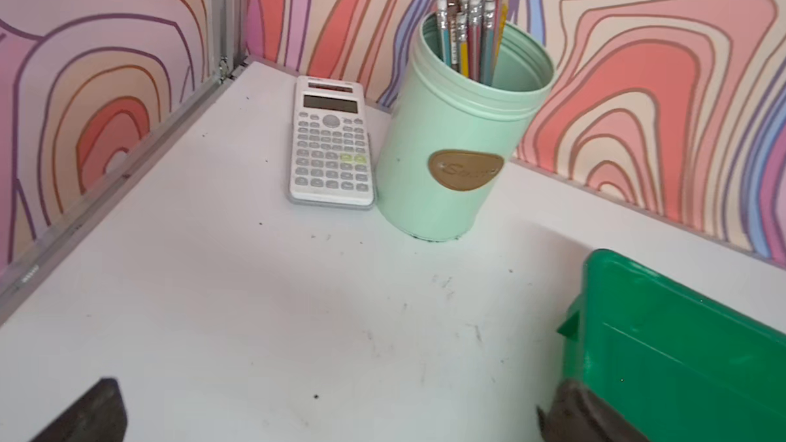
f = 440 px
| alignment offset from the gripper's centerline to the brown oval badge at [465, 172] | right by 10.0 cm, down by 7.2 cm |
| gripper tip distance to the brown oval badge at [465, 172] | 26.1 cm |
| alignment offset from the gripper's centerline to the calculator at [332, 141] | left by 0.1 cm, down by 9.6 cm |
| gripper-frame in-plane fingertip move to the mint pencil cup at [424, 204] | right by 7.6 cm, down by 11.0 cm |
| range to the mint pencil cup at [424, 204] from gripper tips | 28.0 cm |
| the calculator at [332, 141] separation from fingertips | 34.5 cm |
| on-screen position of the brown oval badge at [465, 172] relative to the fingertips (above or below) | above |
